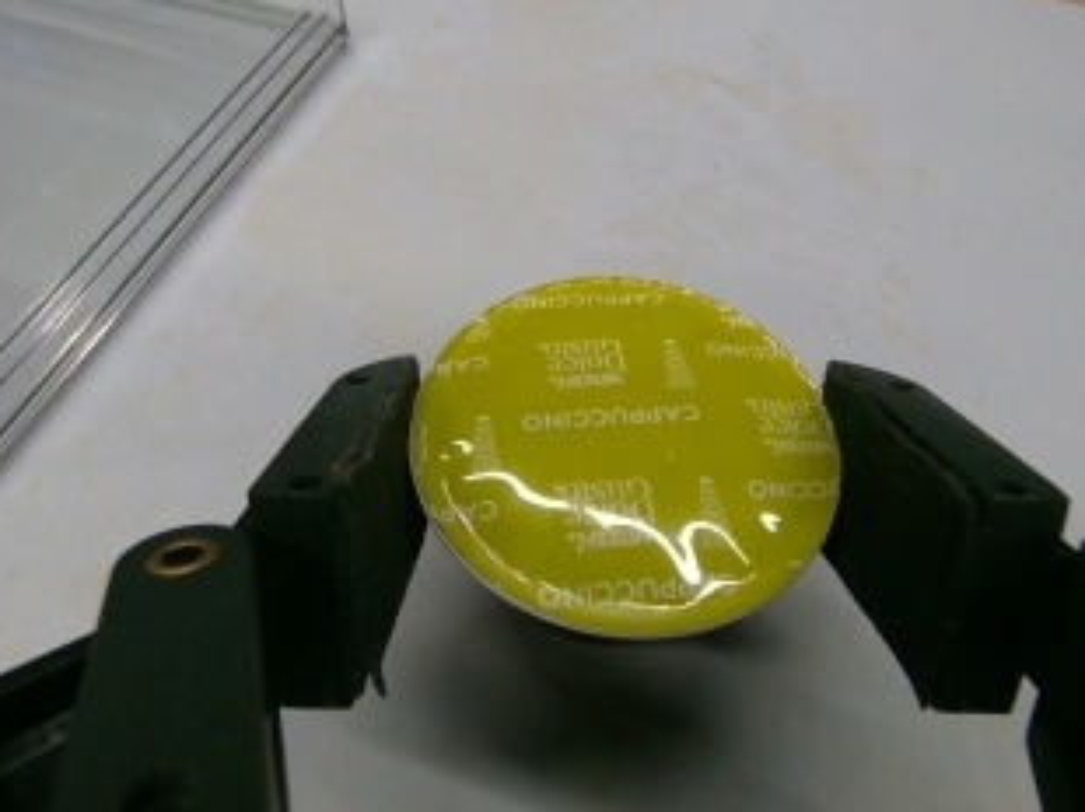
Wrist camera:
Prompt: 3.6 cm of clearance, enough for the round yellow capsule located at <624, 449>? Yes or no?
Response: no

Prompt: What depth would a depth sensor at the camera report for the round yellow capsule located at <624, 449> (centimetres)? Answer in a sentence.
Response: The round yellow capsule located at <624, 449> has a depth from the camera of 8.6 cm.

